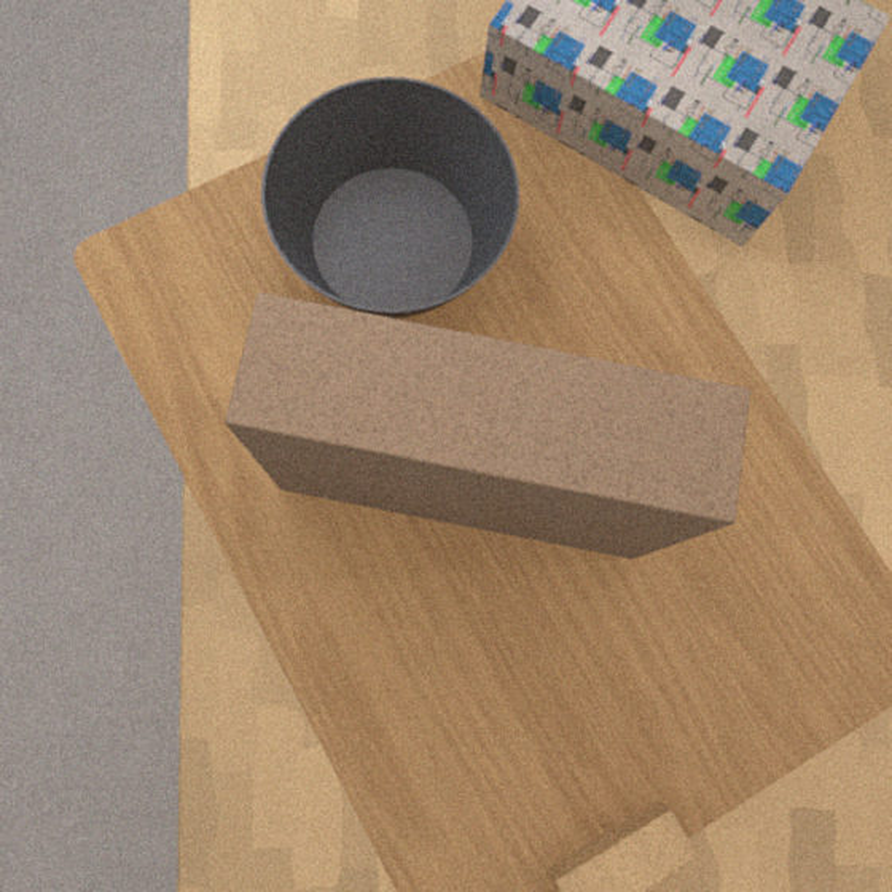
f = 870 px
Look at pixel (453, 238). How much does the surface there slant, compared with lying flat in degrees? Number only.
0

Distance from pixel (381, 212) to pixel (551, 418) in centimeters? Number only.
27.3

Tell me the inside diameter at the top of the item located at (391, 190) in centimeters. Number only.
15.4

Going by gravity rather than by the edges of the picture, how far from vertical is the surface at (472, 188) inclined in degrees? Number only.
20

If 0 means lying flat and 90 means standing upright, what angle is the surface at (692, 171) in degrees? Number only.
90

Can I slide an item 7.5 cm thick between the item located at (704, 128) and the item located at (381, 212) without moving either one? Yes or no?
No.

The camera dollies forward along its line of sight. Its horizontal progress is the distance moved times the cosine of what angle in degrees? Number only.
77

